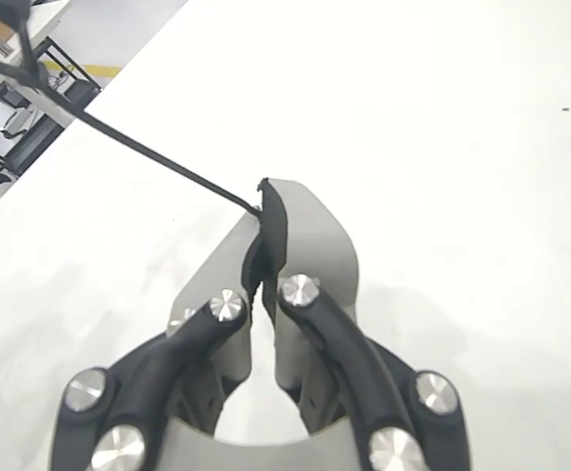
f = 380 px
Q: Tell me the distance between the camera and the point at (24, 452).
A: Approximately 24.7 cm
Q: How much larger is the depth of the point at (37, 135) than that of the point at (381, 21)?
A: Approximately 143.7 cm
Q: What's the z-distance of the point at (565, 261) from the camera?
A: Approximately 17.3 cm
